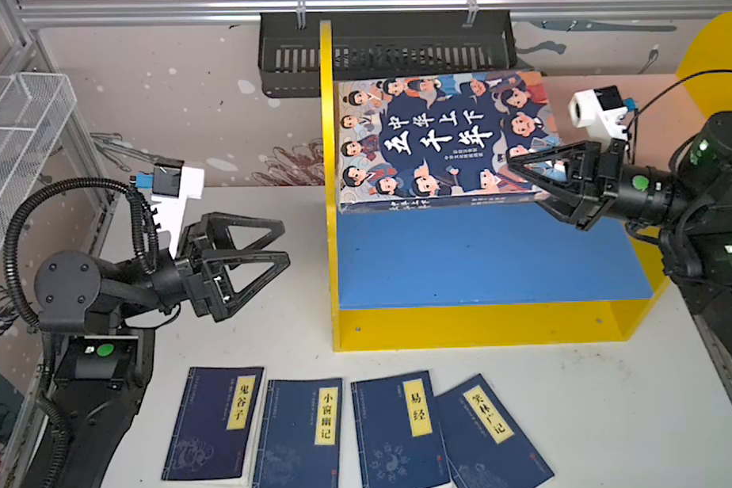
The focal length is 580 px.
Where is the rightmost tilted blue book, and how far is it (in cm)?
(487, 453), 85.8 cm
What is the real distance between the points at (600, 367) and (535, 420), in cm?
16.7
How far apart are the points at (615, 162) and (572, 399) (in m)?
0.505
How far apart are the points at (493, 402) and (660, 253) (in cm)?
43.9
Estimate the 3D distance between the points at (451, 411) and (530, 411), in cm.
12.6
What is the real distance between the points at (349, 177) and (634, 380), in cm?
64.9
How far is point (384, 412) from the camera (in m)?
0.898
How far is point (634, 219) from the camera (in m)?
0.575
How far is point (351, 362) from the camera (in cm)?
97.0
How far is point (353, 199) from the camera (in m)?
0.602
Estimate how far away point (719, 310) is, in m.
0.503
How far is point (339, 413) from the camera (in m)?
0.893
